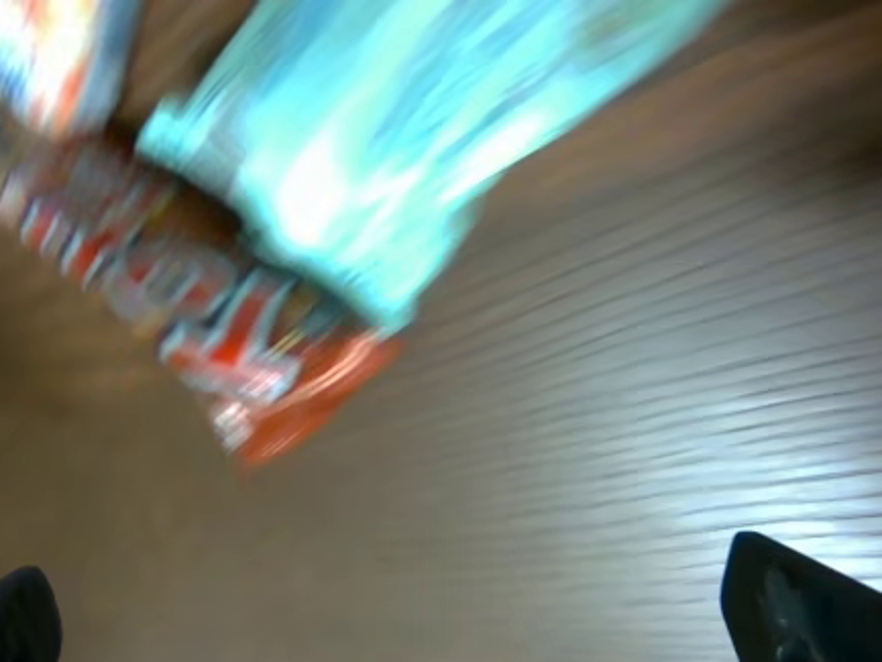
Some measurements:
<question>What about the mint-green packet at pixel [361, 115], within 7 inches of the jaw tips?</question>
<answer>yes</answer>
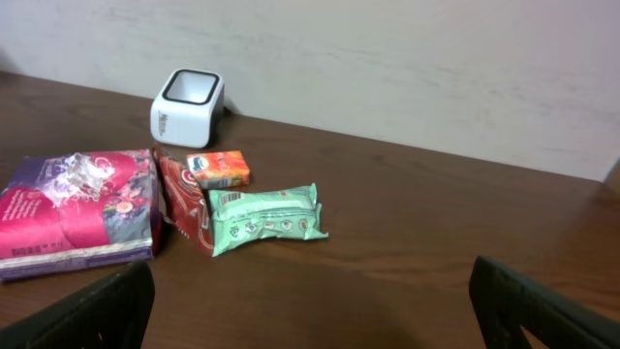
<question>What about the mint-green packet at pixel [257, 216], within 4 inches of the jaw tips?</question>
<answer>no</answer>
